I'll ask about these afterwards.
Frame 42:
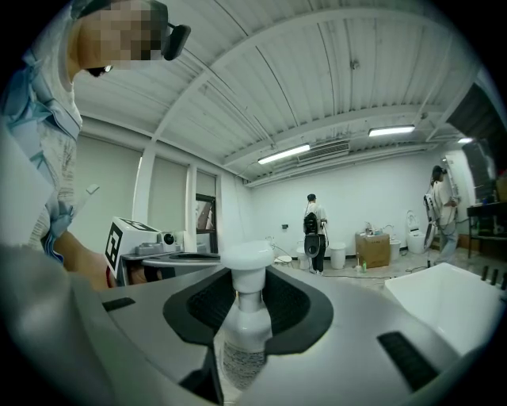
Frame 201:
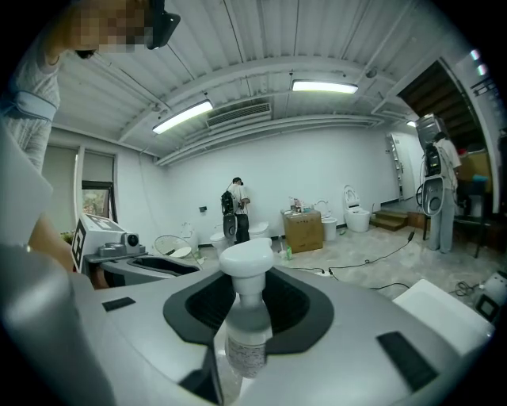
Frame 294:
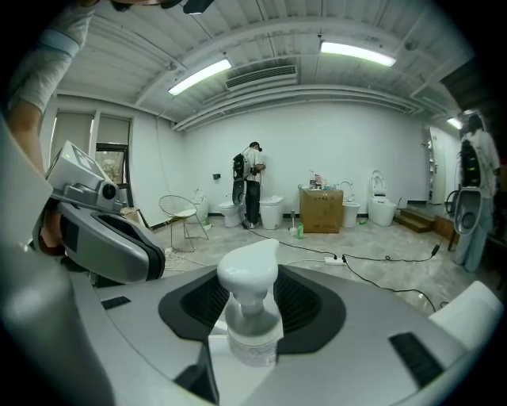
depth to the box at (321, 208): 1.54m
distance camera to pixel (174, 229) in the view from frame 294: 2.21m
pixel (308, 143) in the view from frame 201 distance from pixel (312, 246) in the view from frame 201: 2.23m
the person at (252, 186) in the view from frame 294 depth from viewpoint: 1.93m
